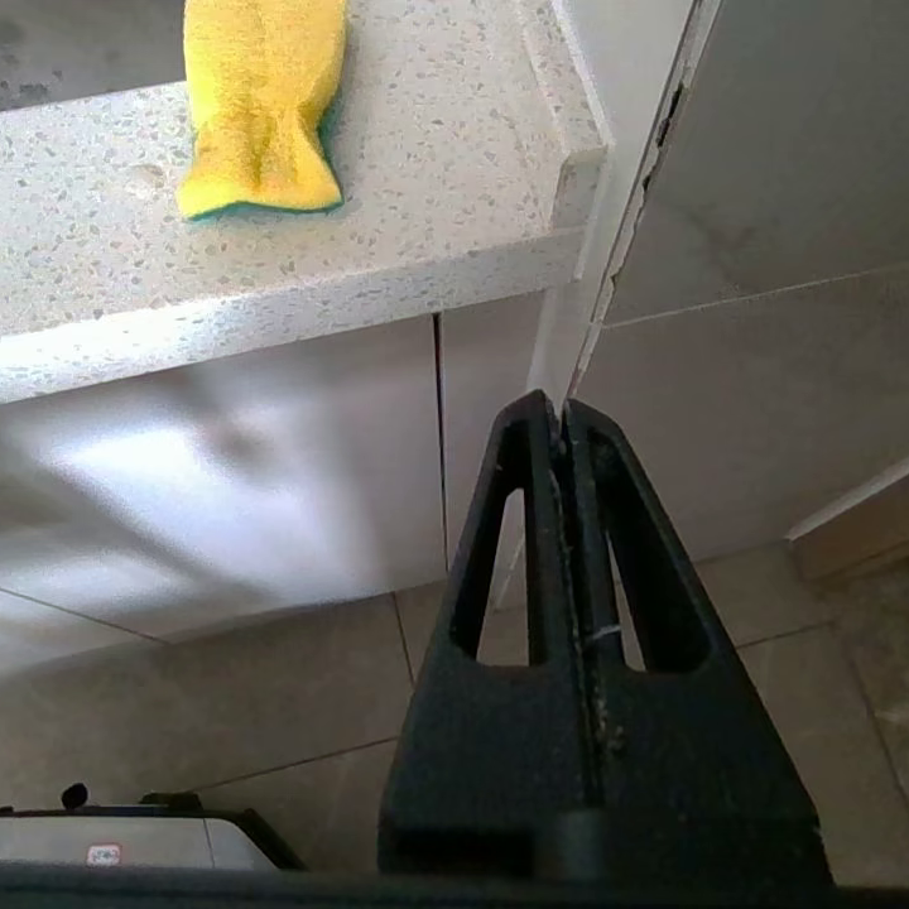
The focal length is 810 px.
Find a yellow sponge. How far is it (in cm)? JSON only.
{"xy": [265, 46], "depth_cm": 30.5}
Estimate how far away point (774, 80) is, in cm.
22.9
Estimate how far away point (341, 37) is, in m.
0.311
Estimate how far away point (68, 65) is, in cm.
61.8
